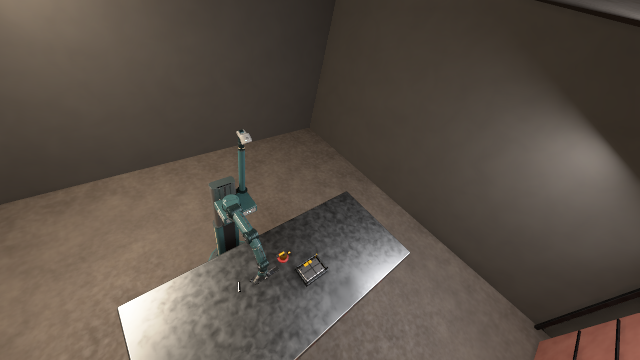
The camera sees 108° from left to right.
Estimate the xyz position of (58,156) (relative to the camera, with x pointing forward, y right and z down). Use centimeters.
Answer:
(284.2, -316.8, -28.5)

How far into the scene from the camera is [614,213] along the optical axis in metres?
2.260

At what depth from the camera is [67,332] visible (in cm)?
211.6

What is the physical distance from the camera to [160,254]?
276.2 cm

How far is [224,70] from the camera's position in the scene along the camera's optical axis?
3.429 metres

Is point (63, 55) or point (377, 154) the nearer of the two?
point (63, 55)

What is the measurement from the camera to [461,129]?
3038 millimetres

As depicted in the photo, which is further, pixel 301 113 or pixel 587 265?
pixel 301 113

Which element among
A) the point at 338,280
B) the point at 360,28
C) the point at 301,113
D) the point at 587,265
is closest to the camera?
the point at 338,280

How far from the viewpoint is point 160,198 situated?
329.7 cm

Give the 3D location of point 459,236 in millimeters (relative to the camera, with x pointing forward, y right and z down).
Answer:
(3534, 2101, 851)

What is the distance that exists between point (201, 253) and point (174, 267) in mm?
302

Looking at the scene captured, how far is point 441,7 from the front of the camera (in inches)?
109.30

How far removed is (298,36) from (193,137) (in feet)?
7.767

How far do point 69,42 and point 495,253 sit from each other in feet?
18.044

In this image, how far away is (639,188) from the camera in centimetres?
209.7

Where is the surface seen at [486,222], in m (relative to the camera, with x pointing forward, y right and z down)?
(3.176, 2.253, 0.575)

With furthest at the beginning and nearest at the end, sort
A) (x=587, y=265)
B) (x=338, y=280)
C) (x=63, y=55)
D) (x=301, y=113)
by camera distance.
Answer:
(x=301, y=113) → (x=587, y=265) → (x=63, y=55) → (x=338, y=280)

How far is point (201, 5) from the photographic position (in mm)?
2784

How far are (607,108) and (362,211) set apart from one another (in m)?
2.381

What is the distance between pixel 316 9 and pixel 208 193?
131.38 inches

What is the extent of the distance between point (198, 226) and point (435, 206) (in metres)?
3.473

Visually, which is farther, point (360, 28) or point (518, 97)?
point (360, 28)
